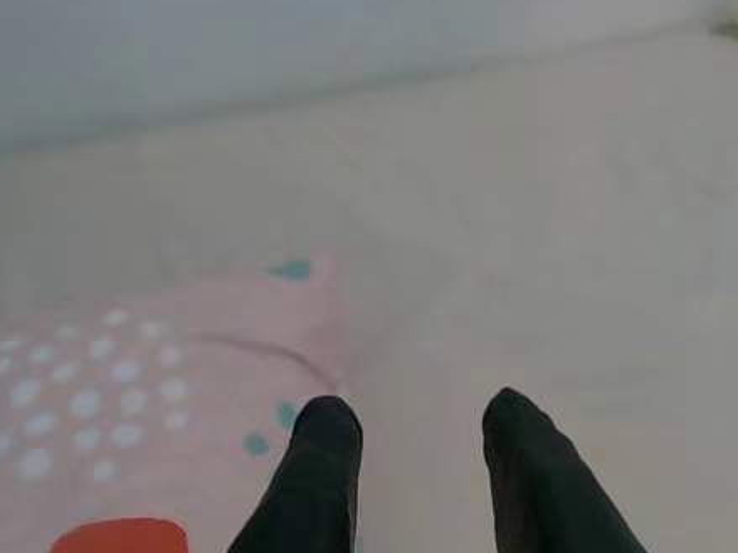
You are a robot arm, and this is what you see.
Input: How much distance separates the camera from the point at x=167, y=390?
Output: about 33.5 cm
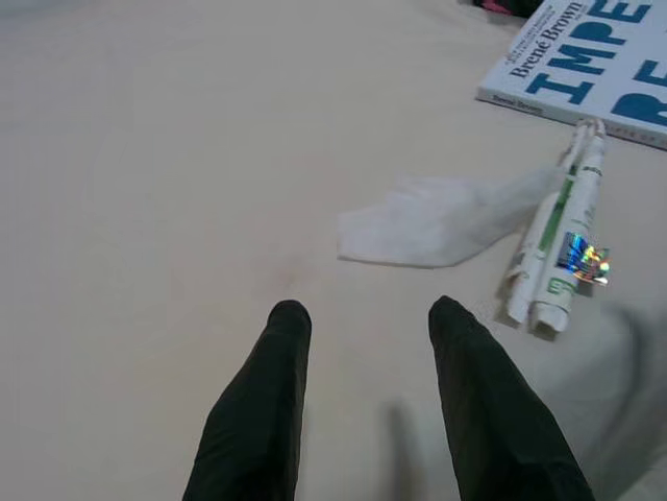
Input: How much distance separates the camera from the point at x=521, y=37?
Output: about 33.8 cm
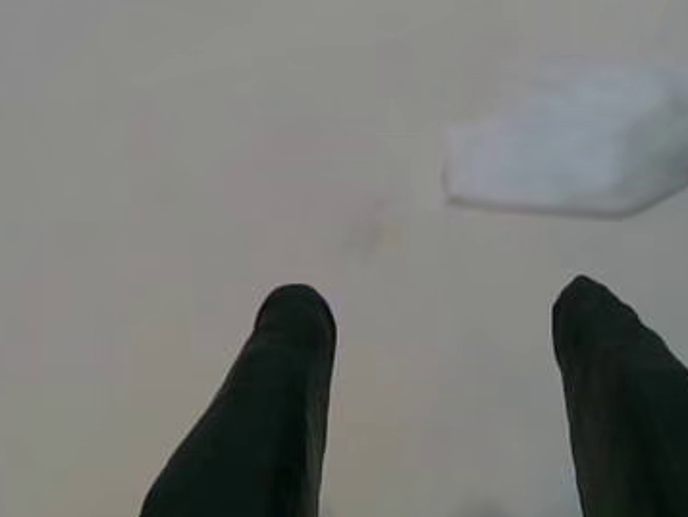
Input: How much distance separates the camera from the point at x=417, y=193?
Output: about 26.6 cm
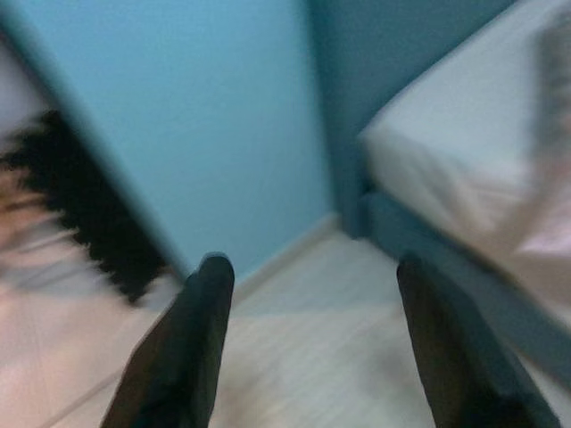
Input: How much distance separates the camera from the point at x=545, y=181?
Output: about 45.0 cm
